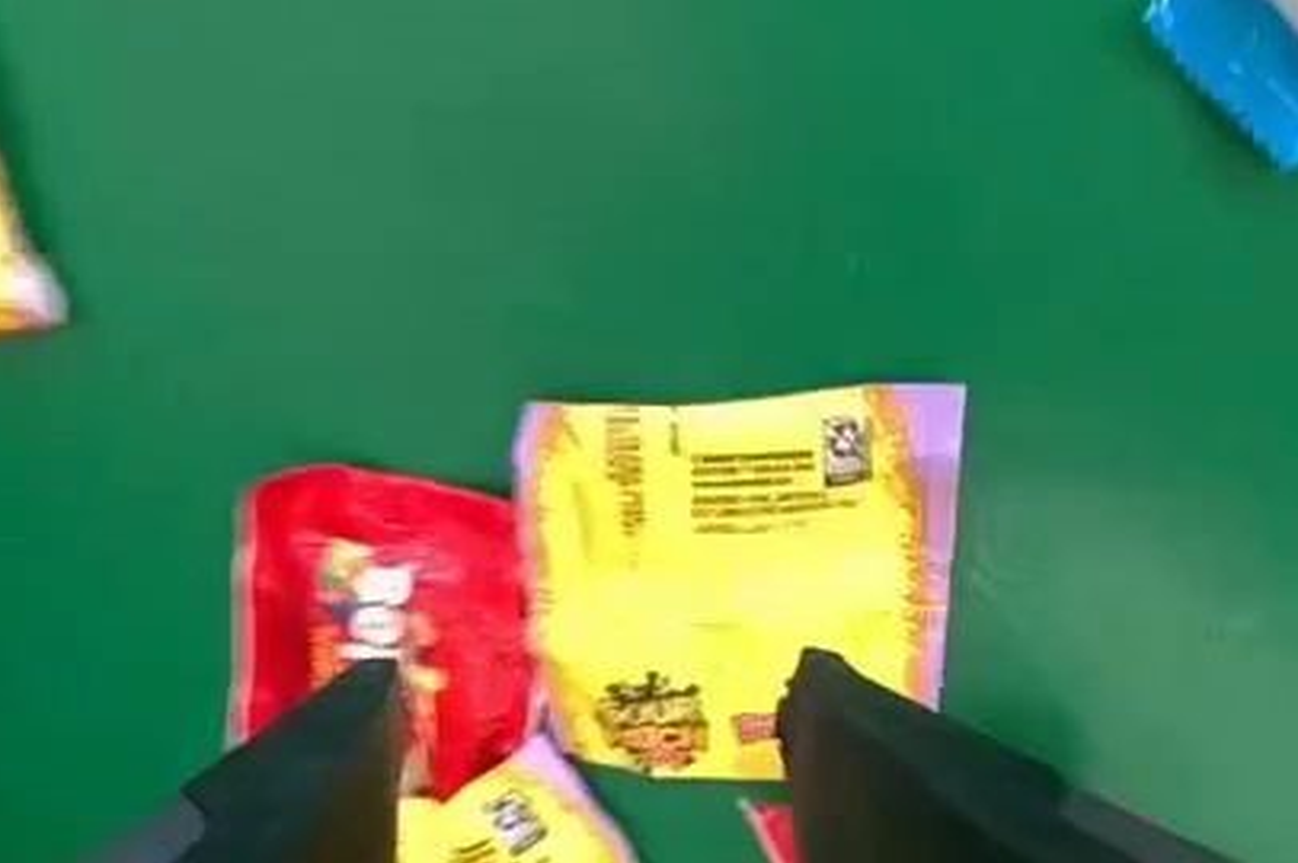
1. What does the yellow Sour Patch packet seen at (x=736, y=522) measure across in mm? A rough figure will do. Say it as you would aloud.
Eighty millimetres.
